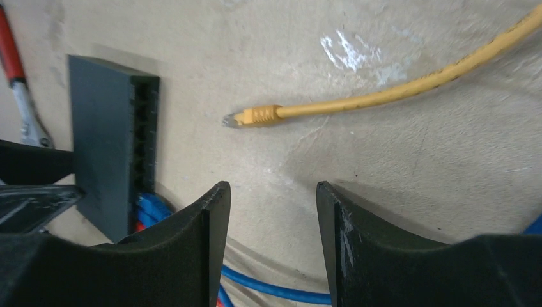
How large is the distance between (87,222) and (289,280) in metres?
0.296

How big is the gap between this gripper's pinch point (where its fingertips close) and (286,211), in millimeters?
25

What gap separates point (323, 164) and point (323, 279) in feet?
0.232

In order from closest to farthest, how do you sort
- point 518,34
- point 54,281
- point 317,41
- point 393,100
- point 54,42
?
point 54,281 → point 518,34 → point 393,100 → point 317,41 → point 54,42

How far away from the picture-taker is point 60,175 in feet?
0.967

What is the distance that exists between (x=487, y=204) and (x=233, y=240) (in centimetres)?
15.3

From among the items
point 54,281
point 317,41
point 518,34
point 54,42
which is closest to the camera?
point 54,281

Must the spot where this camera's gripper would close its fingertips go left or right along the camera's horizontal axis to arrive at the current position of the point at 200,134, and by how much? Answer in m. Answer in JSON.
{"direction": "left", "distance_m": 0.053}

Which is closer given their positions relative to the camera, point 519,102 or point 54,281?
point 54,281

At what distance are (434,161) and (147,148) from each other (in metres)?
0.205

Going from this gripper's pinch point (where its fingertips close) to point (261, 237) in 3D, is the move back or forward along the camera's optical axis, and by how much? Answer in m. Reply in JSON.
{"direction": "forward", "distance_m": 0.038}

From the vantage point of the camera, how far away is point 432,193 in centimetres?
12.5

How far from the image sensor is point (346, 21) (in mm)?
132

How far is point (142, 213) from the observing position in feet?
0.766

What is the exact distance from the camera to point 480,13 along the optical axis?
0.343ft

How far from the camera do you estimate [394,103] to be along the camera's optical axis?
0.127 meters

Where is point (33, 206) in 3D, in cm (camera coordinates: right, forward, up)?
(-20.3, 22.9, -4.1)

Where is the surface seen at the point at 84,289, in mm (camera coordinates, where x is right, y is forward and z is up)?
(-28, 40, -19)

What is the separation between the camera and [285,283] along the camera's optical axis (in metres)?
0.182

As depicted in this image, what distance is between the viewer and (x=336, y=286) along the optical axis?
0.103 meters

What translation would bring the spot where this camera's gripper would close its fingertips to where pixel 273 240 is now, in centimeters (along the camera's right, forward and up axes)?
(0.0, 3.3, -2.8)

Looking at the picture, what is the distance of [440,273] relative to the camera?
44 millimetres

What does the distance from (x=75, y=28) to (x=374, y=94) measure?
308 mm

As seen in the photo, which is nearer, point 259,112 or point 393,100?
point 393,100

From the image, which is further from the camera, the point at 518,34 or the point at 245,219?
the point at 245,219

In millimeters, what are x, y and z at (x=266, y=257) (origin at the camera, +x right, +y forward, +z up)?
(-6, 187, -67)

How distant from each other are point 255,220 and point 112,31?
0.683 feet
